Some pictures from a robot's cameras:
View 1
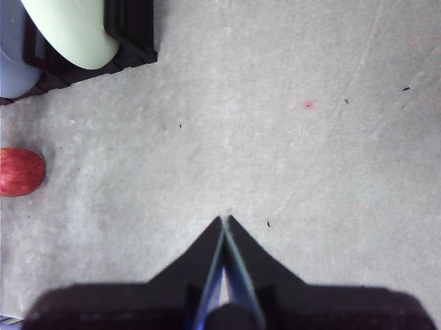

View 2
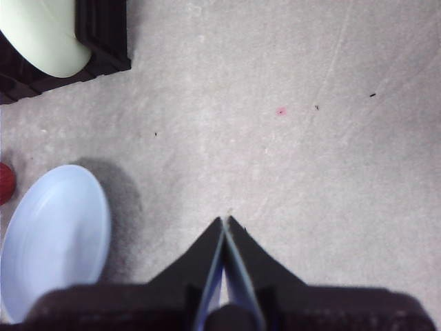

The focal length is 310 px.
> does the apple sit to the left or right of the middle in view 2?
left
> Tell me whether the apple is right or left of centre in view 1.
left
